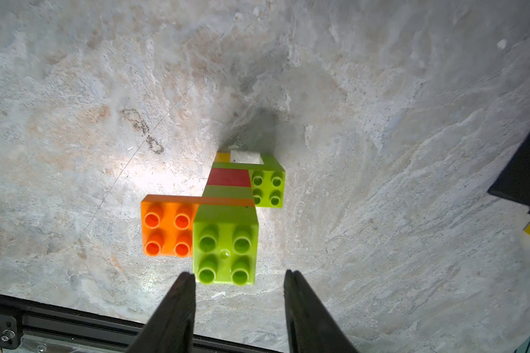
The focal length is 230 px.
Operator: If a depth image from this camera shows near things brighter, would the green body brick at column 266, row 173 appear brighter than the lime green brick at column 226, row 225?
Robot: no
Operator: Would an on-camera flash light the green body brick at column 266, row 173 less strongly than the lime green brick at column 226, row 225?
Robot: yes
